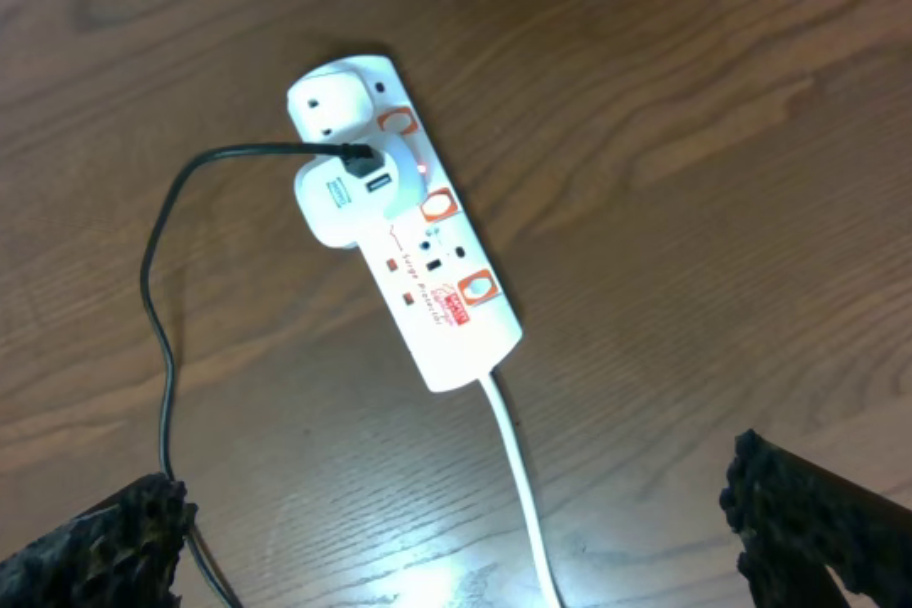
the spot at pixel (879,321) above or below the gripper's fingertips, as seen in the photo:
Above.
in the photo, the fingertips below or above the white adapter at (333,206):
Below.
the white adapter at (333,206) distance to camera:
292 mm.
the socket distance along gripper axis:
233 mm.
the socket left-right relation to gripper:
Left.
